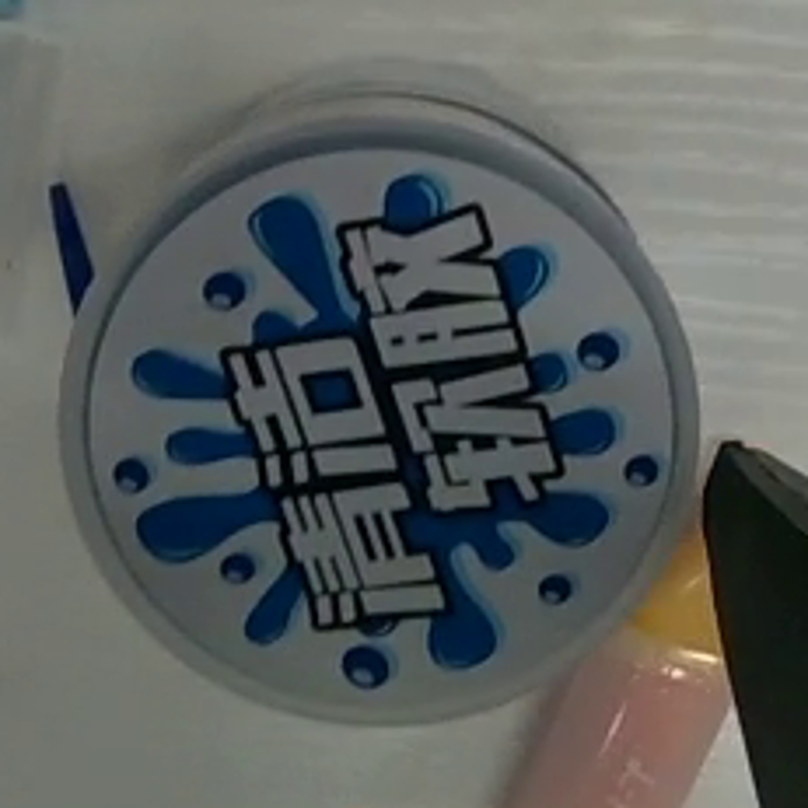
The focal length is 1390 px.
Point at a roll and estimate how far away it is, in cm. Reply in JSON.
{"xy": [379, 400], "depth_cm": 13.8}
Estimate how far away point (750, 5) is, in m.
0.197
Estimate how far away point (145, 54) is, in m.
0.198
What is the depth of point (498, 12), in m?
0.197
